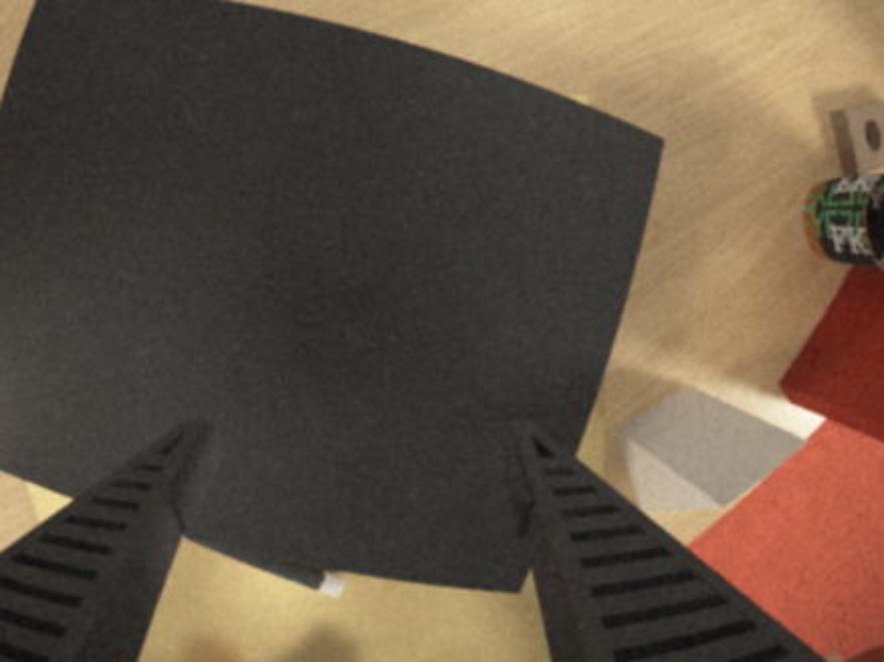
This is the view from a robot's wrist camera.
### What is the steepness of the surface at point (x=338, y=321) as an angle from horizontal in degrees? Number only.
0

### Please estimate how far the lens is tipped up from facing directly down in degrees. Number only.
15

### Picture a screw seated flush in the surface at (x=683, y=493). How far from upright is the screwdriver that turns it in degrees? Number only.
90

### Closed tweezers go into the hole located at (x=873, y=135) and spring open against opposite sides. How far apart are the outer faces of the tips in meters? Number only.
0.020

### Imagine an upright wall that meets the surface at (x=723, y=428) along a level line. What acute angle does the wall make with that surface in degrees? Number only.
0

